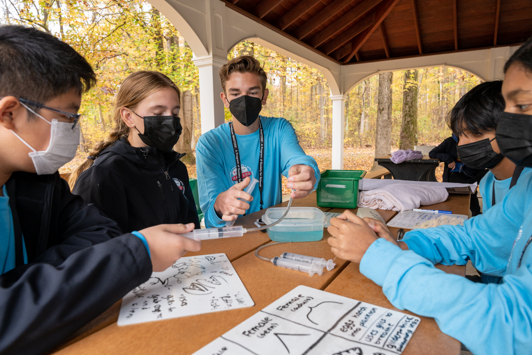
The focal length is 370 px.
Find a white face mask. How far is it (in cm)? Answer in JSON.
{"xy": [55, 146], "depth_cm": 70.1}
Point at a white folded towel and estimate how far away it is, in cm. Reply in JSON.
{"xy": [402, 196], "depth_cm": 132.0}
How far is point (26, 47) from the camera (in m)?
0.65
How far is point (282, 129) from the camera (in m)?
1.48
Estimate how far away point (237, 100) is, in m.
1.41
